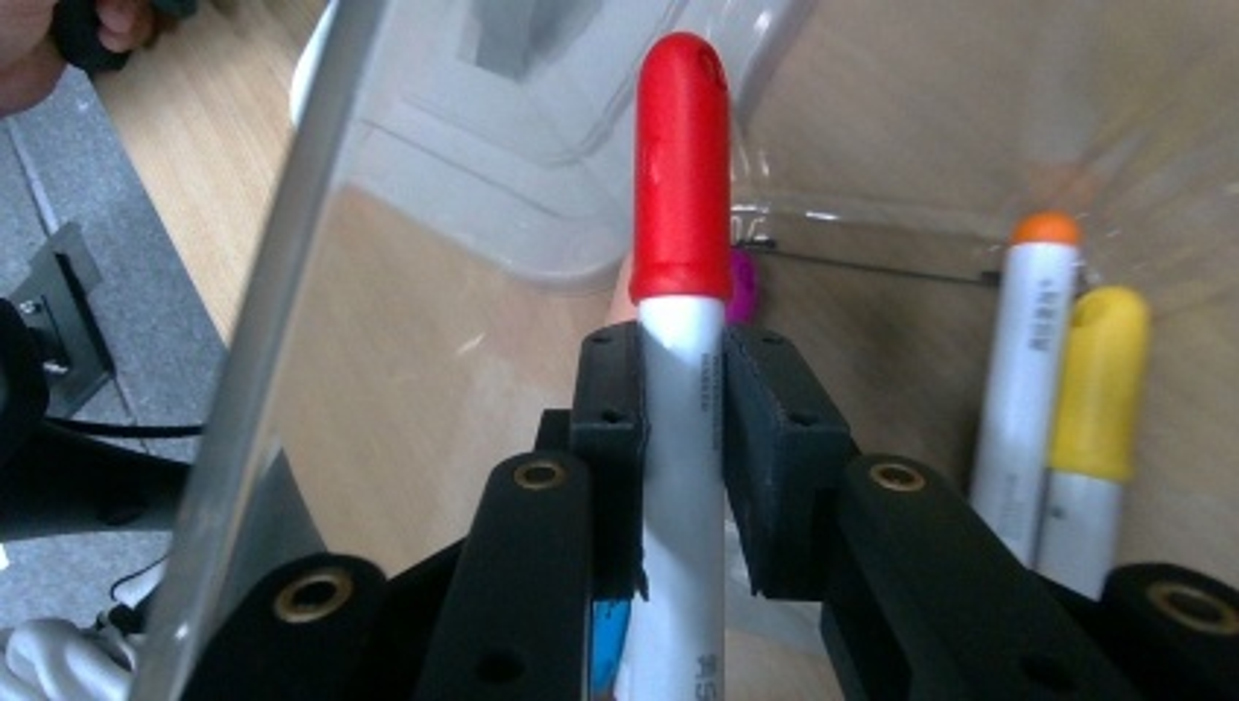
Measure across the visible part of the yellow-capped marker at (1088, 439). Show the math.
Actual size ≈ 1.8 cm
Edge pixels: (1054, 435), (1132, 445)
Size in the image = √((1132 − 1054)² + (445 − 435)²) = 79 px
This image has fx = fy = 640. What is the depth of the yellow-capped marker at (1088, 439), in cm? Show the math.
Distance from the camera = focal length × actual size ÷ size in the image = 640 × 1.8 ÷ 79 = 14.6 cm
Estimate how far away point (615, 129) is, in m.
0.211
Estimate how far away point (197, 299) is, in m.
1.104
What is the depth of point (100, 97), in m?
0.300
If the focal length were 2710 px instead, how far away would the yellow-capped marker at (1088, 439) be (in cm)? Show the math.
Distance from the camera = focal length × actual size ÷ size in the image = 2710 × 1.8 ÷ 79 = 61.7 cm
